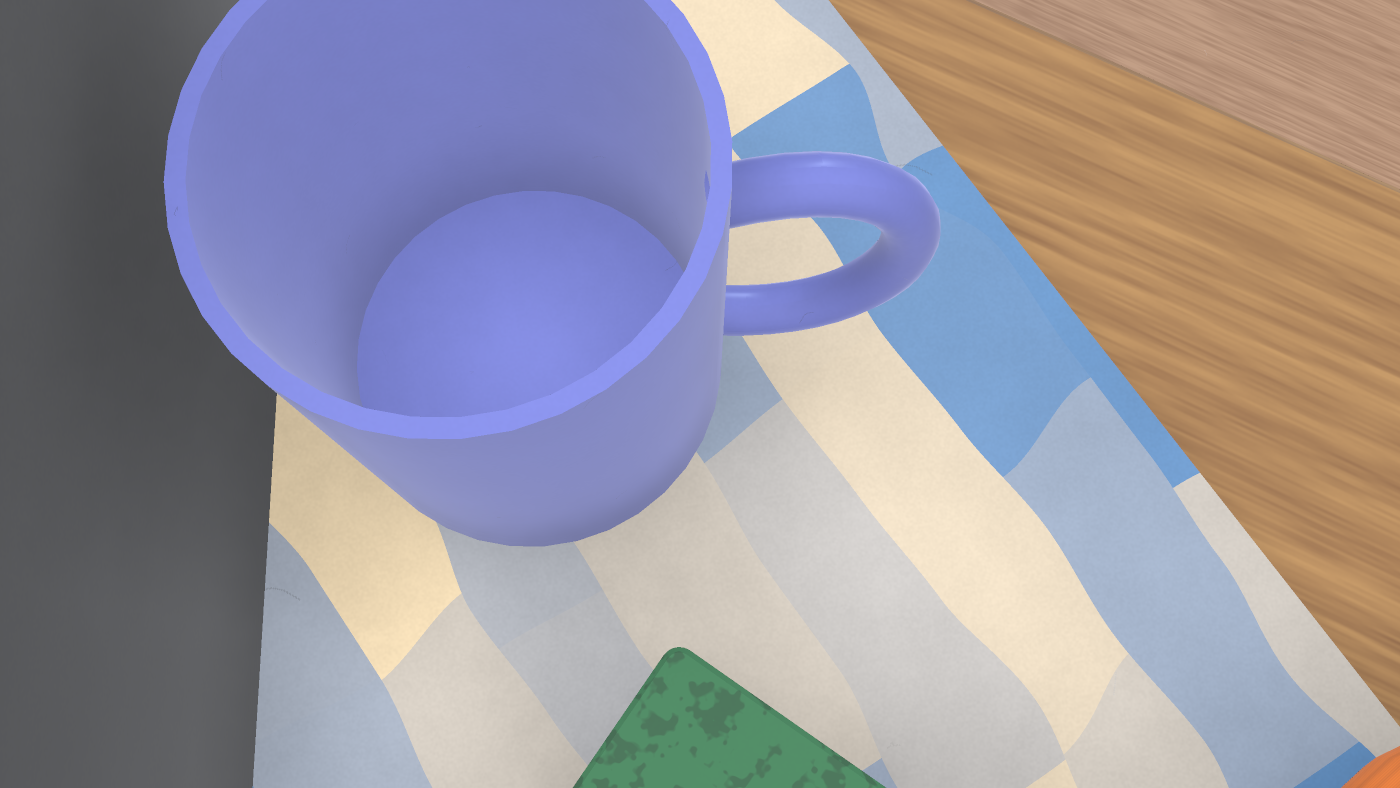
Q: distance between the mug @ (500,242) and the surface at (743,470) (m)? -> 0.071
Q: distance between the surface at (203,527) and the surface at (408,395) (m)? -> 0.056
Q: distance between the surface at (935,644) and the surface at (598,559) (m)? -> 0.071
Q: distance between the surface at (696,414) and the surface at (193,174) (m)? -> 0.103
